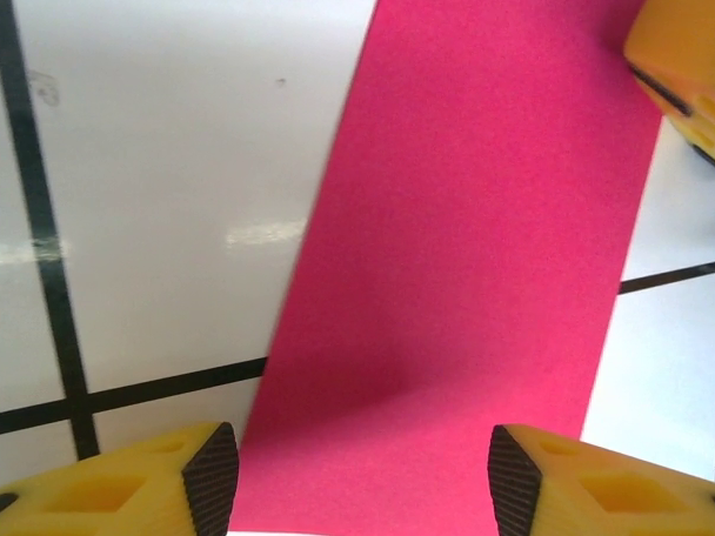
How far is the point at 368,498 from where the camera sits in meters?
0.112

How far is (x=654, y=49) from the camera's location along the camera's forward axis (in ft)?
0.340

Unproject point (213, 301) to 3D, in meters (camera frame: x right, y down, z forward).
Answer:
(-0.029, 0.007, 0.093)

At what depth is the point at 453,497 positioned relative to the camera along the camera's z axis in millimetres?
123

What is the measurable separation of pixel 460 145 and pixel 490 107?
13 millimetres

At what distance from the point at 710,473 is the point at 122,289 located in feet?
0.683

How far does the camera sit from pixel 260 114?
92 millimetres

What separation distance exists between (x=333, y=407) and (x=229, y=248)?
43 mm

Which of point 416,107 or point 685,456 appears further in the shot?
point 685,456

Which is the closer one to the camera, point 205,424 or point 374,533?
point 205,424

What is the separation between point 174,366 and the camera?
9.1cm

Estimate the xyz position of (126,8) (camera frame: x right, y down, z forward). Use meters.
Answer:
(-0.040, -0.045, 0.081)

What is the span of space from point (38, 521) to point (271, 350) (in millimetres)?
48

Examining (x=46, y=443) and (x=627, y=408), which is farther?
(x=627, y=408)

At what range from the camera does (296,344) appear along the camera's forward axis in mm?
100

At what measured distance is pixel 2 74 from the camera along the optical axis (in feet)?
0.246

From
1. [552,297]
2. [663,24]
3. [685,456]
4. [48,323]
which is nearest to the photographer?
[48,323]

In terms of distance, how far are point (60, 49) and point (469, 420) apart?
0.119 meters

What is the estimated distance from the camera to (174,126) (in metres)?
0.086

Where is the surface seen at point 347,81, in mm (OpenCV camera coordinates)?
(-2, -39, 98)

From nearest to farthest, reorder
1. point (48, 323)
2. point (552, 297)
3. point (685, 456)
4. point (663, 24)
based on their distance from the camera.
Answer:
1. point (48, 323)
2. point (663, 24)
3. point (552, 297)
4. point (685, 456)

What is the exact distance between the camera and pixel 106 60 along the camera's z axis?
0.264ft

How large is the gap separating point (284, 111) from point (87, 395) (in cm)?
6.6
